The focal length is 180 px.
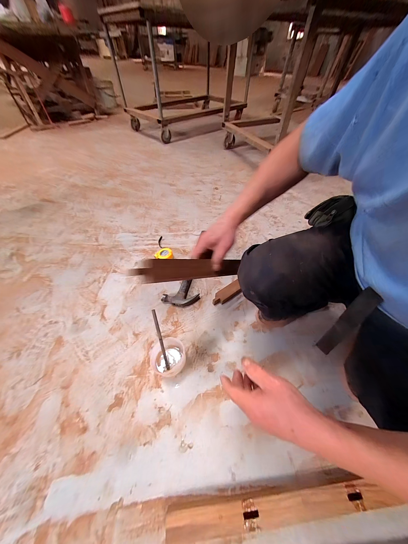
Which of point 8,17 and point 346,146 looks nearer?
point 346,146

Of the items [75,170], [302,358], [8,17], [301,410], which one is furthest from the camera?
[8,17]

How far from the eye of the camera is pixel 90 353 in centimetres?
55.9

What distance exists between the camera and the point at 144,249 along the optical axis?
82.8cm

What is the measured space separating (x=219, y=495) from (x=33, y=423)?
1.596 feet

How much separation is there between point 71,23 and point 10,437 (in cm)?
290.5

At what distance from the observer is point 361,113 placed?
8.23 inches

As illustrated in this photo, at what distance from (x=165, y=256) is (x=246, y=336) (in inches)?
17.79

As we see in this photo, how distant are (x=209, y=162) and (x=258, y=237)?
89.3 centimetres

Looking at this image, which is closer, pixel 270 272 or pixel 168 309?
pixel 270 272

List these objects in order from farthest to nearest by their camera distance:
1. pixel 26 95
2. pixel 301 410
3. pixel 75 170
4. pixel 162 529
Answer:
pixel 26 95, pixel 75 170, pixel 162 529, pixel 301 410

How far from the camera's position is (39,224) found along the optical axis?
930 millimetres

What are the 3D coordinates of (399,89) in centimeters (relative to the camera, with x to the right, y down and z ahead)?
(18.8, -17.5, 17.2)

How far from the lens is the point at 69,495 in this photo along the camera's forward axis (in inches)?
15.22

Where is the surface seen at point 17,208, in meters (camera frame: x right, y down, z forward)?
(-1.055, -0.357, 1.010)

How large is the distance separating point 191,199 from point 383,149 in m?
0.970

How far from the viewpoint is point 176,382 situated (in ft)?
1.694

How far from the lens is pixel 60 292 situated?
0.676m

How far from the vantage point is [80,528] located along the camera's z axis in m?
0.363

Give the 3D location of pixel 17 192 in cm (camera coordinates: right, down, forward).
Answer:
(-116.2, -49.5, 111.2)

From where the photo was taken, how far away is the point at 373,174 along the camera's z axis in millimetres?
216

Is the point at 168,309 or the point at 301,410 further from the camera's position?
the point at 168,309

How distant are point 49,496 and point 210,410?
38.1 centimetres
